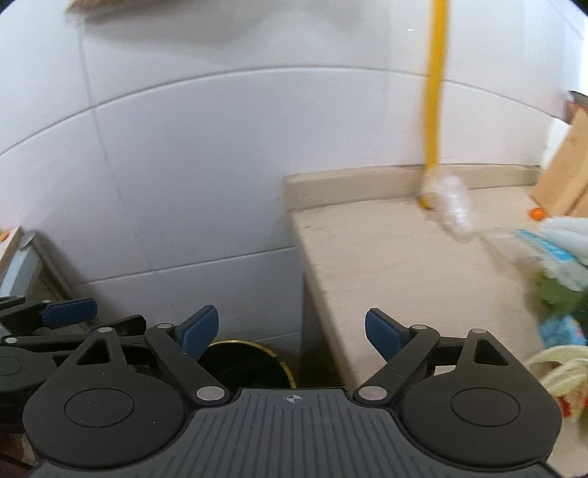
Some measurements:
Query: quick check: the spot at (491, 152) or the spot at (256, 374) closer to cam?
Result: spot at (491, 152)
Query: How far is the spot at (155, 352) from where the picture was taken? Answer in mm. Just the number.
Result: 72
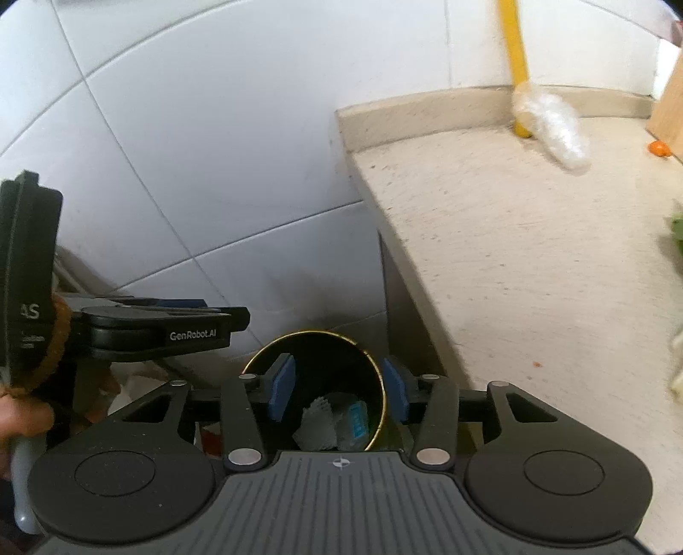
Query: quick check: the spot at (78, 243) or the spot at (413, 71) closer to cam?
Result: spot at (413, 71)
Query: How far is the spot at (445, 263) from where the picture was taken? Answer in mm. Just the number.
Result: 189
